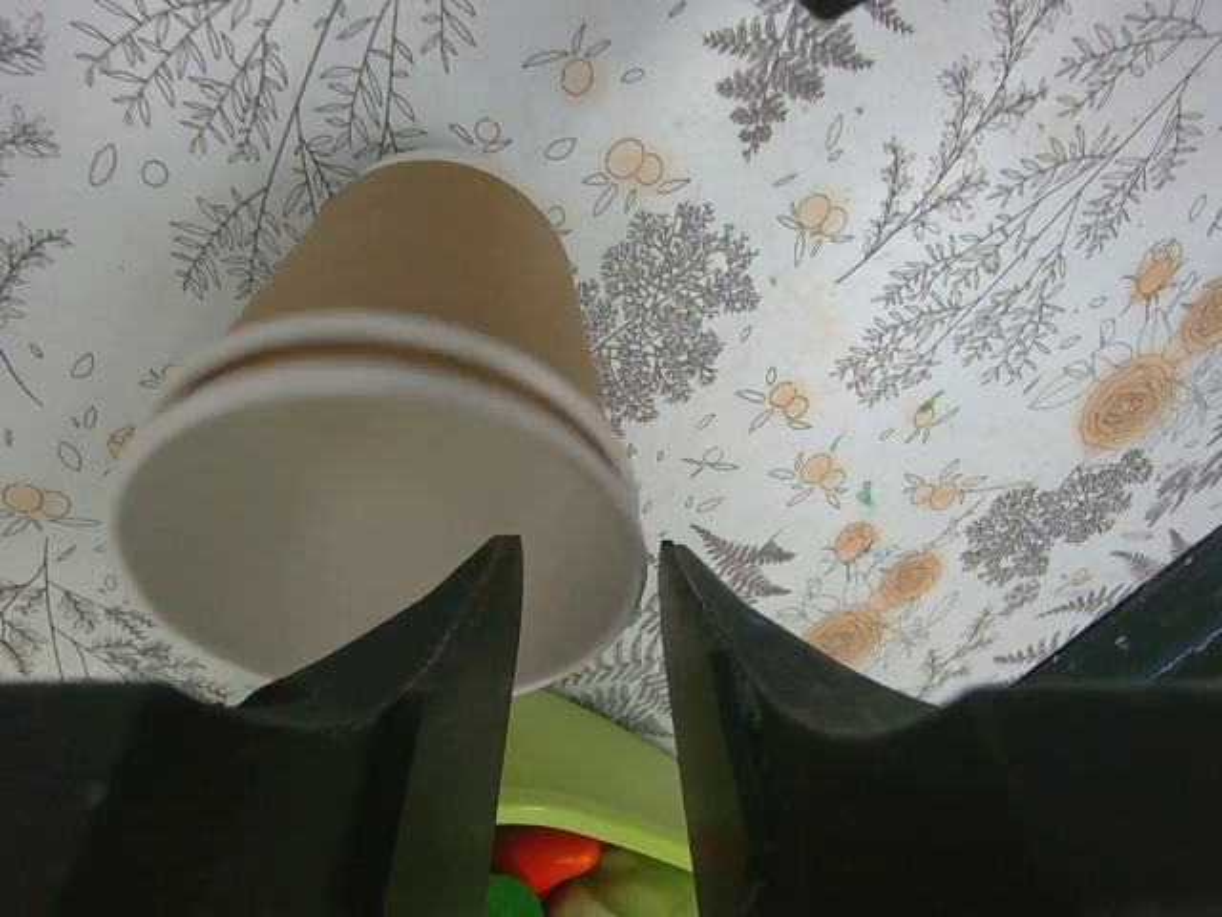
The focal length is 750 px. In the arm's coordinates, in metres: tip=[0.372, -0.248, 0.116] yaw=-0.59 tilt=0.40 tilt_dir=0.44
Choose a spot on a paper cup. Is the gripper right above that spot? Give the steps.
Paper cup: pixel (409, 339)
Spot straight below the gripper: (589, 555)
Offset right in the picture ≈ -0.029 m
Offset up in the picture ≈ 0.049 m
Picture right, in the arm's axes = (cos(yaw), sin(yaw)) = (cos(-0.59), sin(-0.59)) = (0.831, -0.556)
Picture up, in the arm's axes = (-sin(yaw), cos(yaw)) = (0.556, 0.831)
Move = offset right × picture right + offset up × picture up = -0.029 × (0.831, -0.556) + 0.049 × (0.556, 0.831) = (0.003, 0.057) m
Goal = tip + move = (0.372, -0.248) + (0.003, 0.057) = (0.375, -0.191) m
Distance to move = √(0.003² + 0.057²) = 0.057 m
Lined up (within 0.02 m)? 0.057 ≥ 0.02, so no
